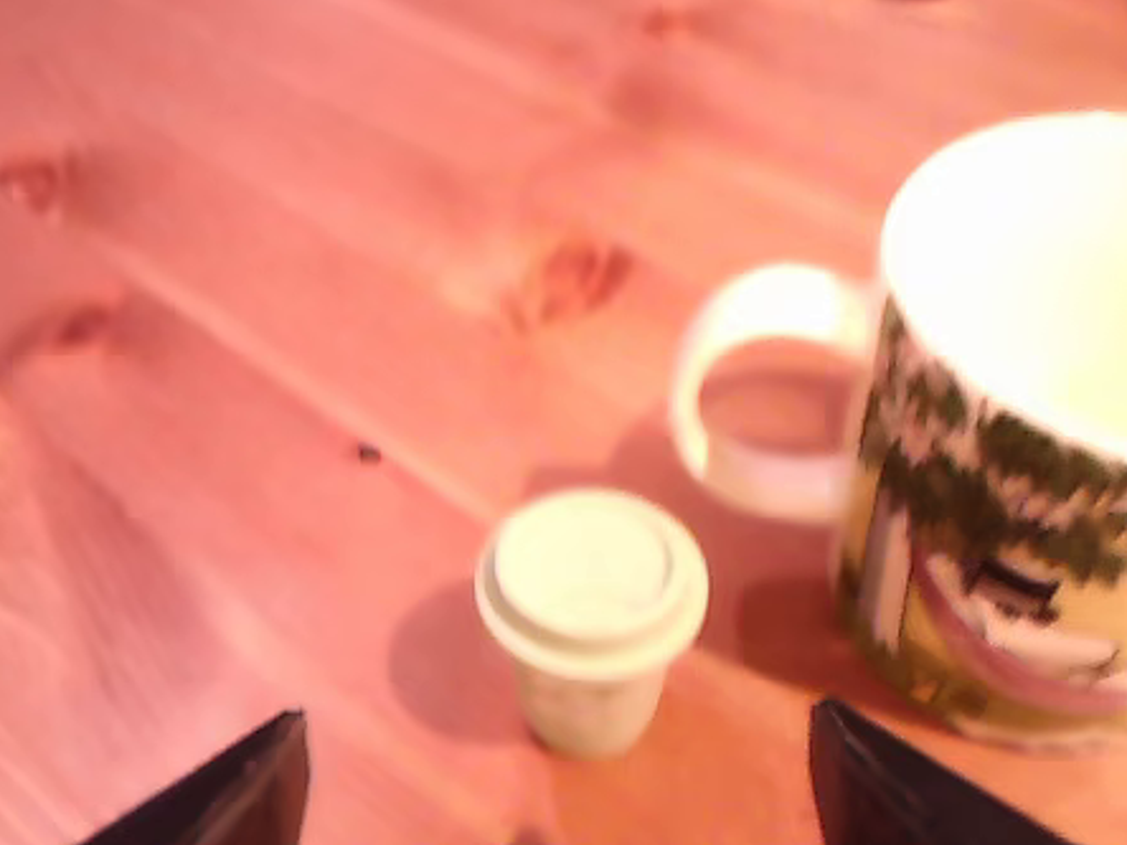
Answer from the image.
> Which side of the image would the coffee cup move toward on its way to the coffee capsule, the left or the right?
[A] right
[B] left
B
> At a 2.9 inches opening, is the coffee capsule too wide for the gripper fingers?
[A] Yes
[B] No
B
